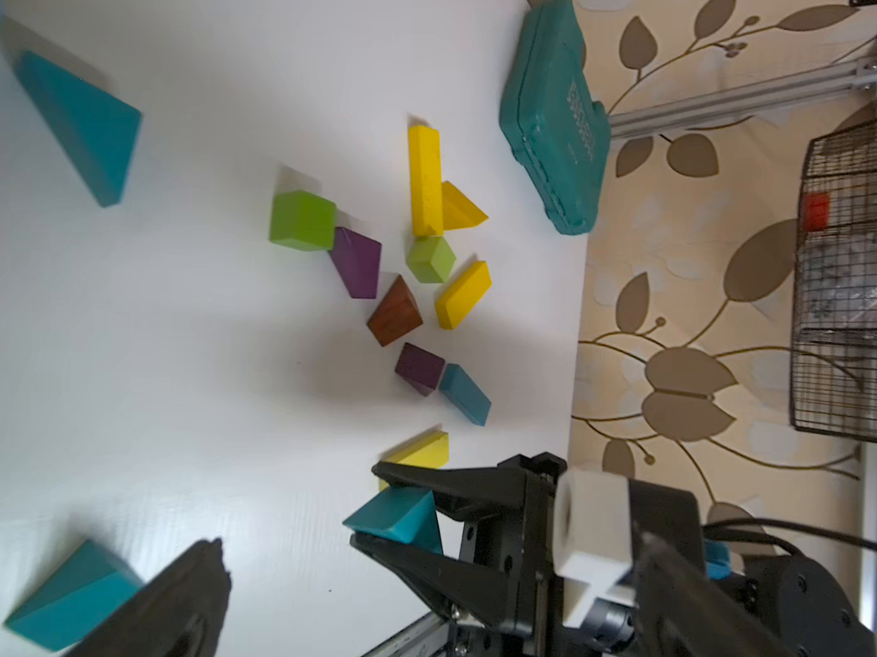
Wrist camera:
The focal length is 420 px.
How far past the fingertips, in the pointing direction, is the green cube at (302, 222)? 19.6 centimeters
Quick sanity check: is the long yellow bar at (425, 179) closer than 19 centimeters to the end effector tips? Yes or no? no
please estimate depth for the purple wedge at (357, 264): 30.3 centimeters
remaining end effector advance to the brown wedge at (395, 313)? 25.6 centimeters
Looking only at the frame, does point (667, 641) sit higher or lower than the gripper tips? lower
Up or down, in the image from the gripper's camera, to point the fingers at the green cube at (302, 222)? up
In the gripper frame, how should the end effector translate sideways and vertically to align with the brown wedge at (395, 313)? 2.9 centimeters left, 6.3 centimeters down
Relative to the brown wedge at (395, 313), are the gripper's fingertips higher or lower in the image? lower
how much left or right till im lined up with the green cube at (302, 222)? 8.0 centimeters left
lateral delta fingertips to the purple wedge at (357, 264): 5.3 centimeters left
